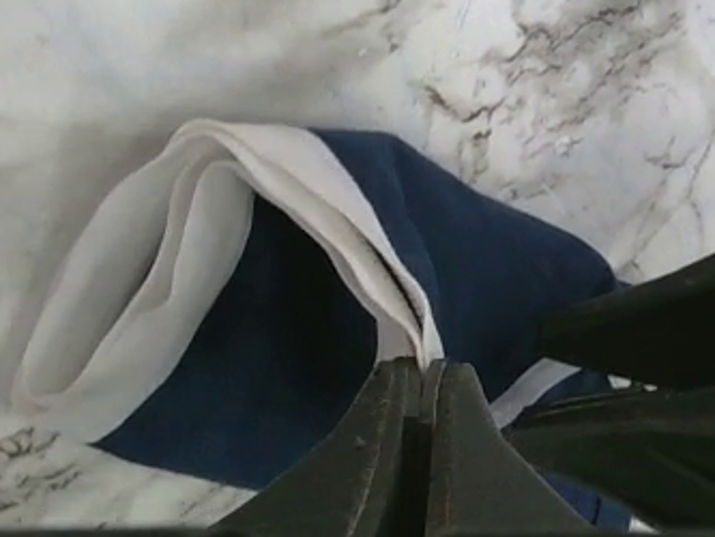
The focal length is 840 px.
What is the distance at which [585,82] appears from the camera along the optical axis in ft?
0.860

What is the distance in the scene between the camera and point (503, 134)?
0.243m

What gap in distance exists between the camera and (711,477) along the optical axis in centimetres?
18.3

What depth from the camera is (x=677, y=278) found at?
0.204 m

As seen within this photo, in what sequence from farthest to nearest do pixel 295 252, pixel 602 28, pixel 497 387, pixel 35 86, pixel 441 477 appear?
pixel 602 28, pixel 497 387, pixel 295 252, pixel 35 86, pixel 441 477

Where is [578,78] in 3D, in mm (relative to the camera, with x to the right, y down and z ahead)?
(70, -60, 259)

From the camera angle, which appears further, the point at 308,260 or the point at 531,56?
the point at 531,56

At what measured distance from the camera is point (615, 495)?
20.1cm

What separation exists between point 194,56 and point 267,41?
0.059ft

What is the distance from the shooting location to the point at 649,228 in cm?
30.5

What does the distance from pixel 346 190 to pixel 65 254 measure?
2.29 inches

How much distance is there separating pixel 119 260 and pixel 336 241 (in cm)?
4.9

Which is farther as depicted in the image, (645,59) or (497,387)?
(645,59)

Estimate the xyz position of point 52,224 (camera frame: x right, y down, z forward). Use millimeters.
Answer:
(-58, -8, 170)

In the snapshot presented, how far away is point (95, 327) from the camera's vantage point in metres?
0.176

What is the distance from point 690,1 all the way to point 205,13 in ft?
0.627

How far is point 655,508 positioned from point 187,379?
0.115 meters

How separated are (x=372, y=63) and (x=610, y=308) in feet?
0.285

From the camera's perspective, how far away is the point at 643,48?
0.910 ft

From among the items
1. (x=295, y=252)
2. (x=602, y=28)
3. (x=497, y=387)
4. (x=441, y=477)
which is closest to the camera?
(x=441, y=477)

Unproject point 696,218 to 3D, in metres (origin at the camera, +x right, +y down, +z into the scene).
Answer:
(0.137, -0.021, 0.326)

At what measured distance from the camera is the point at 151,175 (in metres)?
0.171

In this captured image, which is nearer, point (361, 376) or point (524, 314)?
point (361, 376)
